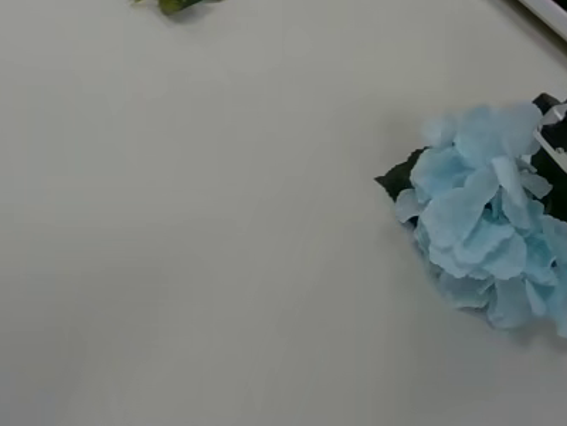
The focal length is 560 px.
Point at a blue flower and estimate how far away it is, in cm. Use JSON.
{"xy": [475, 209], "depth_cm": 39.0}
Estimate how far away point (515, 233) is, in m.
0.38
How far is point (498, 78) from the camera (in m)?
0.63
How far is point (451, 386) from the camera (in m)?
0.36
